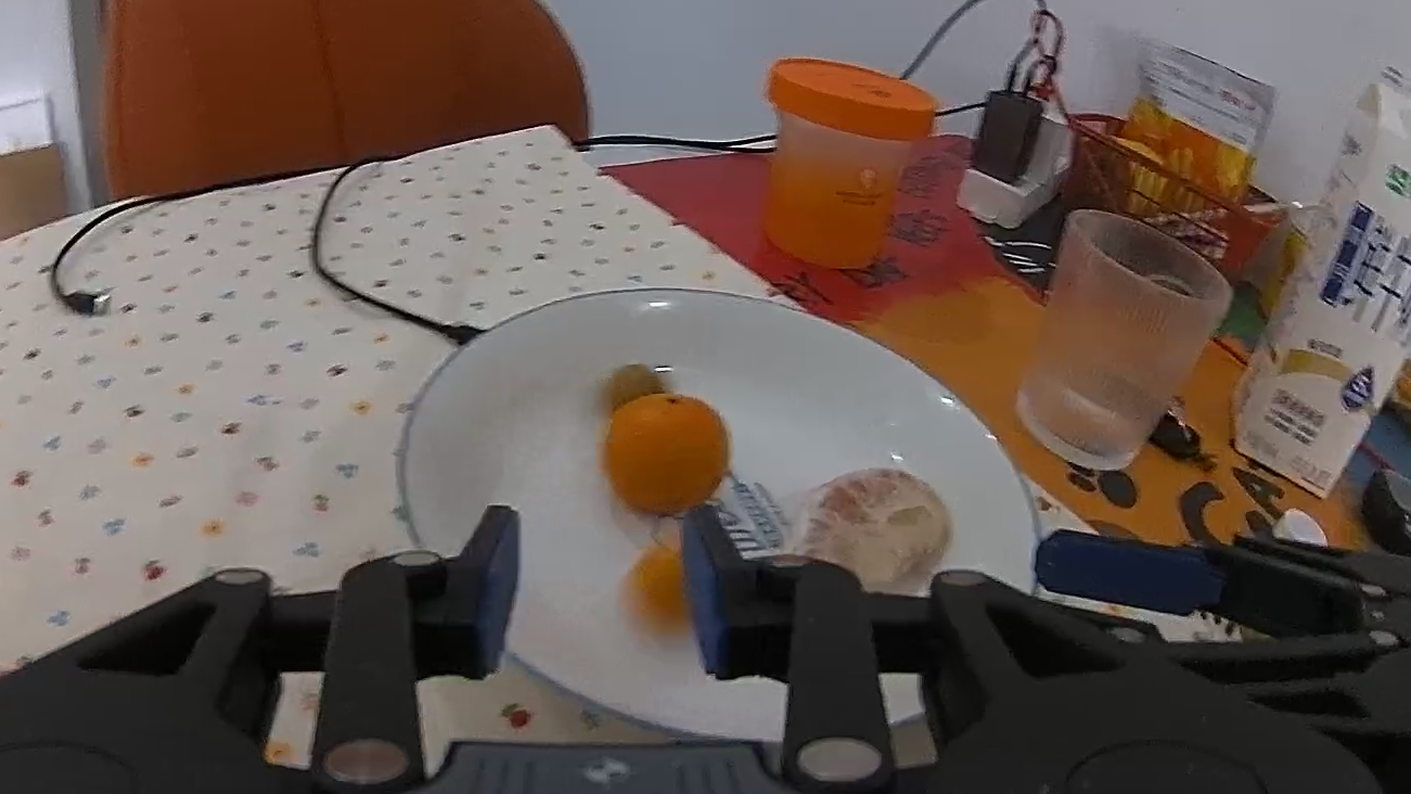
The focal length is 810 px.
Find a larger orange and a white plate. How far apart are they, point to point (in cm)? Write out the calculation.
Larger orange: at (664, 453), depth ≈ 26.1 cm
White plate: at (507, 424), depth ≈ 27.8 cm
Gap in the image plane ≈ 5.4 cm
Depth gap = 27.8 - 26.1 = 1.7 cm
Total distance = √(gap in the image plane² + depth gap²) = √(5.4² + 1.7²) = 5.7 cm
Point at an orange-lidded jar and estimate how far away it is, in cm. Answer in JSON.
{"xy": [850, 126], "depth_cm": 41.3}
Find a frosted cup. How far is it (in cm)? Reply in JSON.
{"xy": [1133, 307], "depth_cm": 28.1}
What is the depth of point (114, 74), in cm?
44.7
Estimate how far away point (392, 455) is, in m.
0.287
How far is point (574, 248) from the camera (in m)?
0.443
